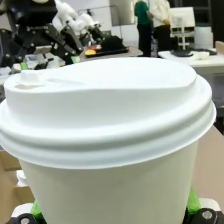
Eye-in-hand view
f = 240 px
Question: Depth reading at the surface at x=122, y=20, in metres? Digits only.
Answer: 6.10

Question: Depth reading at the surface at x=218, y=53, in metres? Digits only.
Answer: 1.81

Question: Depth reading at the surface at x=109, y=11, in metres? Digits only.
Answer: 5.99

Question: Depth reading at the surface at x=118, y=41, in metres? Digits only.
Answer: 2.07

Question: Depth reading at the surface at x=200, y=143, in metres? Digits only.
Answer: 0.61

Question: Depth reading at the surface at x=211, y=139, in metres? Digits only.
Answer: 0.62

